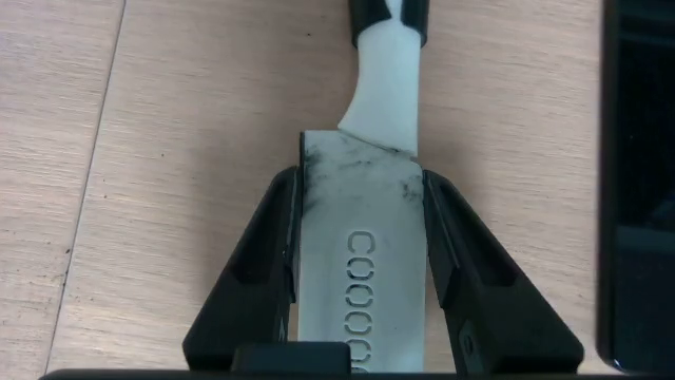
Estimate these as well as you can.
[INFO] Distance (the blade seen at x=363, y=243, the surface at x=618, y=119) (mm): 119
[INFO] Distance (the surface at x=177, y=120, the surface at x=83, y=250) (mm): 57
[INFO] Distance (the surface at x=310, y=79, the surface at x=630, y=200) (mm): 135
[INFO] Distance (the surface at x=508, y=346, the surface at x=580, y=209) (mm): 95
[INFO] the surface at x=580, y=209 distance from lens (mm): 136
